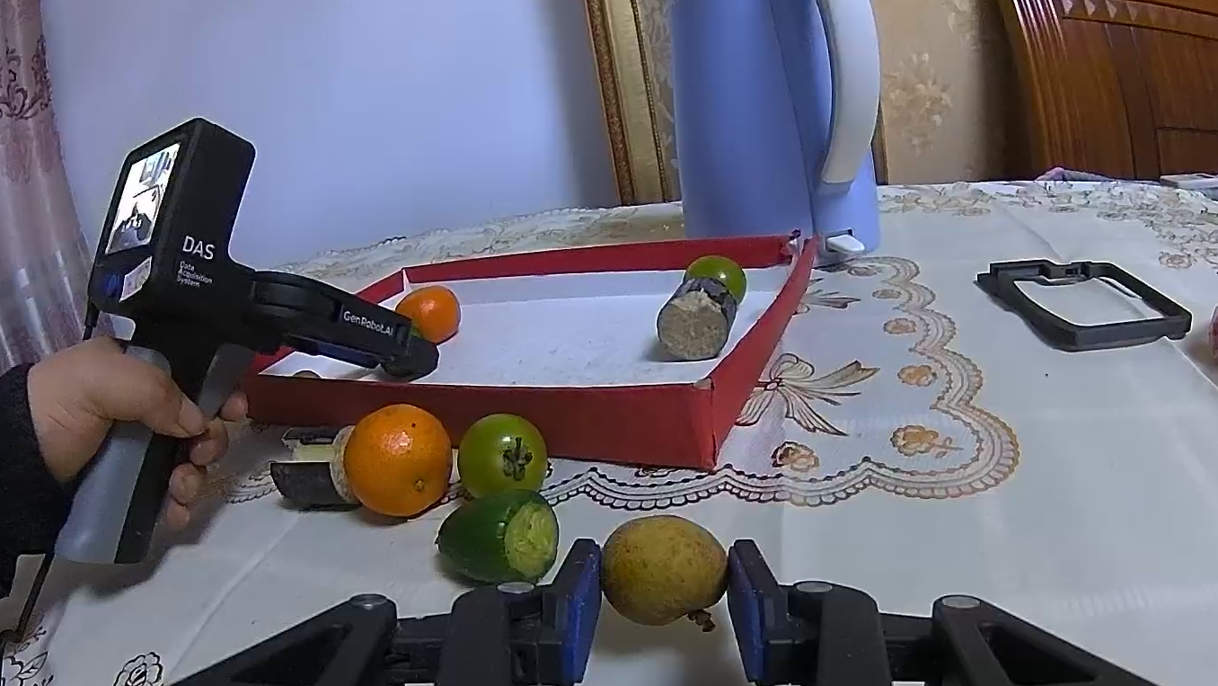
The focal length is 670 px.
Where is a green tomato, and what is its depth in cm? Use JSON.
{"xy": [503, 454], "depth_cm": 23.4}
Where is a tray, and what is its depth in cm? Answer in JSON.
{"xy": [490, 408], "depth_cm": 26.5}
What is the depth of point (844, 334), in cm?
34.0
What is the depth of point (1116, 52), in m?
0.817
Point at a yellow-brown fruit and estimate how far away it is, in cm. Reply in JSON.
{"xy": [663, 566], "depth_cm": 12.9}
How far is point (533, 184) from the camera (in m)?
1.086
